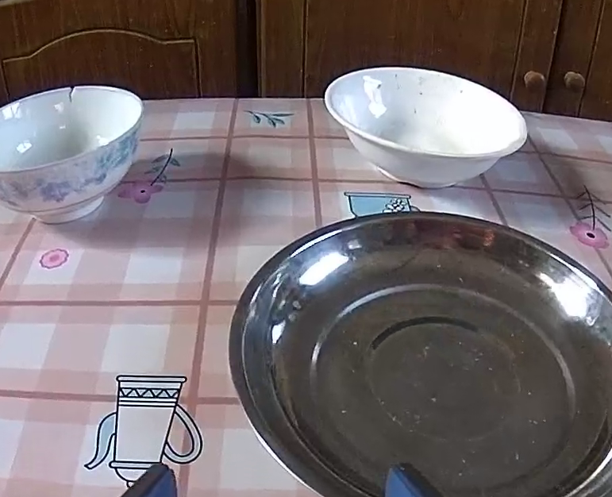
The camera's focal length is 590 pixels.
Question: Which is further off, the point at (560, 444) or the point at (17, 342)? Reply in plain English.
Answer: Checking the point at (560, 444) against the point at (17, 342), the farther from the camera turns out to be the point at (17, 342).

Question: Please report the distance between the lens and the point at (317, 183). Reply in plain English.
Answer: The distance from the camera to the point at (317, 183) is 43.7 cm.

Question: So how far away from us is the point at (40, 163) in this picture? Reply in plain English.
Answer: The camera sees the point at (40, 163) at a depth of 40.4 cm.

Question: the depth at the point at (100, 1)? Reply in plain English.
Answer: The estimated depth of the point at (100, 1) from the camera is 66.5 cm.

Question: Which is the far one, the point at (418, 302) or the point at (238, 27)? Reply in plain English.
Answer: Comparing how far the point at (418, 302) and the point at (238, 27) are from the camera, the farther is the point at (238, 27).

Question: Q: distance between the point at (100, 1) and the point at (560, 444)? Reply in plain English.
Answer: A straight line from the point at (100, 1) to the point at (560, 444) would be 68.8 cm long.

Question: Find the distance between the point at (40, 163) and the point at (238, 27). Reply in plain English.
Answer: A string stretched from the point at (40, 163) to the point at (238, 27) would measure 38.1 cm.

